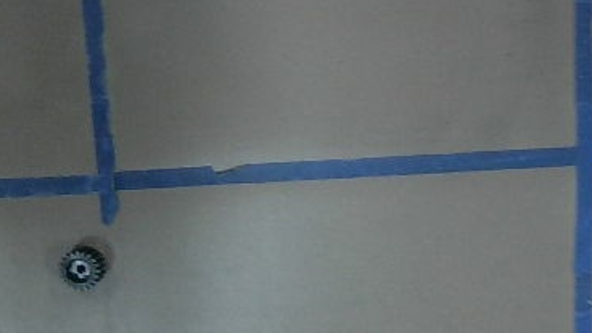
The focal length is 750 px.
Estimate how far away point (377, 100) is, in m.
0.380
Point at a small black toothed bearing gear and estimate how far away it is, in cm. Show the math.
Location: (82, 267)
Endpoints: (67, 283), (99, 251)
Apparent size = √((99 - 67)² + (283 - 251)²) = 45 px
Actual size ≈ 2.4 cm
Distance = focal length × actual size / apparent size = 750 × 2.4 / 45 = 40.0 cm
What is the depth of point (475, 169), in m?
0.386
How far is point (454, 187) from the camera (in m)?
0.387
